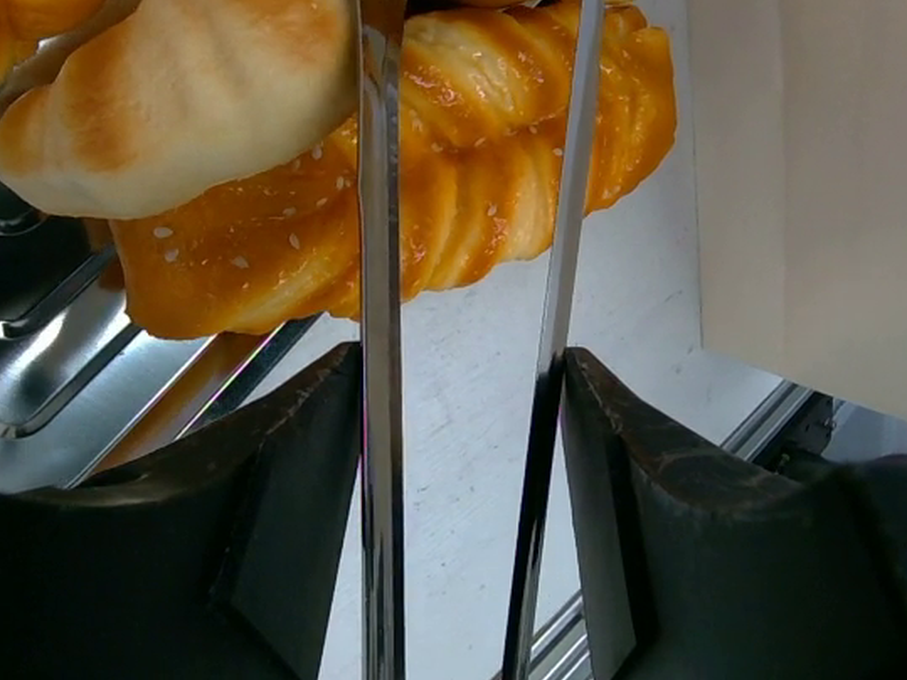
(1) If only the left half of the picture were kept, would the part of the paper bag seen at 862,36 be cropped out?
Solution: Yes
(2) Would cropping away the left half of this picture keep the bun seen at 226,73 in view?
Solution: No
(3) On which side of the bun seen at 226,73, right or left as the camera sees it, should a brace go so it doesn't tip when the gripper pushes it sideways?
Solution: Left
